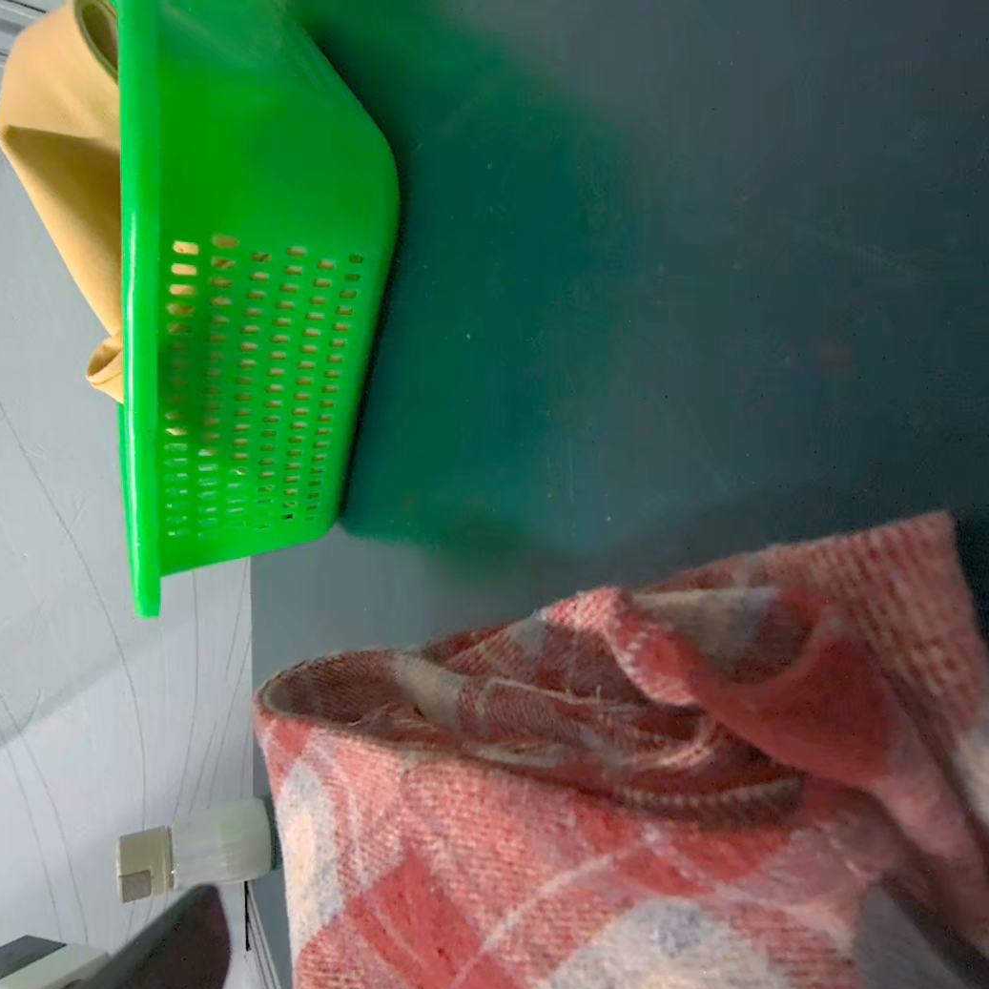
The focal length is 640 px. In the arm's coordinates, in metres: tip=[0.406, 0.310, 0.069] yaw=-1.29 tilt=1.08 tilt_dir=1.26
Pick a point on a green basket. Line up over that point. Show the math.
Green basket: pixel (258, 164)
Going straight down, the gripper lands at: (656, 878)
Gap right in the picture ≈ -0.151 m
Gap up in the picture ≈ 0.183 m
Picture right, in the arm's axes = (cos(yaw), sin(yaw)) = (cos(-1.29), sin(-1.29)) = (0.277, -0.961)
Picture up, in the arm's axes = (-sin(yaw), cos(yaw)) = (0.961, 0.277)
Move = gap right * picture right + gap up * picture up = -0.151 * (0.277, -0.961) + 0.183 * (0.961, 0.277) = (0.134, 0.196) m
New position = tip + move = (0.406, 0.310) + (0.134, 0.196) = (0.540, 0.506) m
Length of the move = sqrt(0.134^2 + 0.196^2) = 0.237 m
Already lined up (within 0.02 m)? 0.237 >= 0.02, so no
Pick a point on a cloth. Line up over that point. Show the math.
Cloth: pixel (595, 804)
Going straight down, the gripper lands at: (656, 878)
Gap right in the picture ≈ -0.012 m
Gap up in the picture ≈ 0.009 m
Picture right, in the arm's axes = (cos(yaw), sin(yaw)) = (cos(-1.29), sin(-1.29)) = (0.277, -0.961)
Picture up, in the arm's axes = (-sin(yaw), cos(yaw)) = (0.961, 0.277)
Move = gap right * picture right + gap up * picture up = -0.012 * (0.277, -0.961) + 0.009 * (0.961, 0.277) = (0.005, 0.014) m
New position = tip + move = (0.406, 0.310) + (0.005, 0.014) = (0.411, 0.324) m
Length of the move = sqrt(0.005^2 + 0.014^2) = 0.015 m
Already lined up (within 0.02 m)? 0.015 < 0.02, so yes
